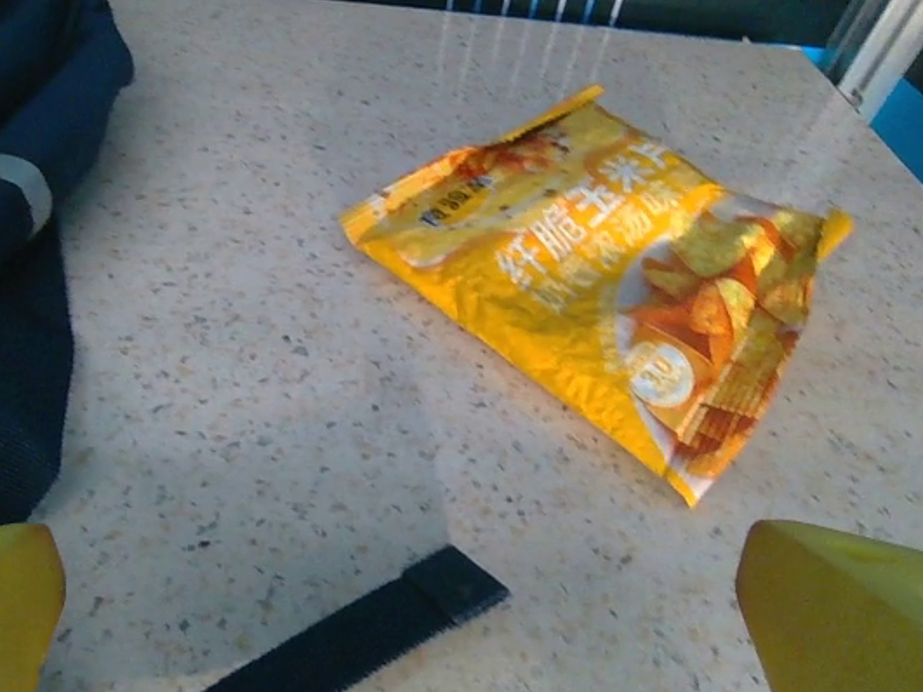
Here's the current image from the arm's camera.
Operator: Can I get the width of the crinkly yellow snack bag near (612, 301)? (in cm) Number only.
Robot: 12.9
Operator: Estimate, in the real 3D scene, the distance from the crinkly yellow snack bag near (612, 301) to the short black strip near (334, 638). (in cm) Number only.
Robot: 12.9
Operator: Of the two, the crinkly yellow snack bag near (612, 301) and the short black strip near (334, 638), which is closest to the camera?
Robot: short black strip
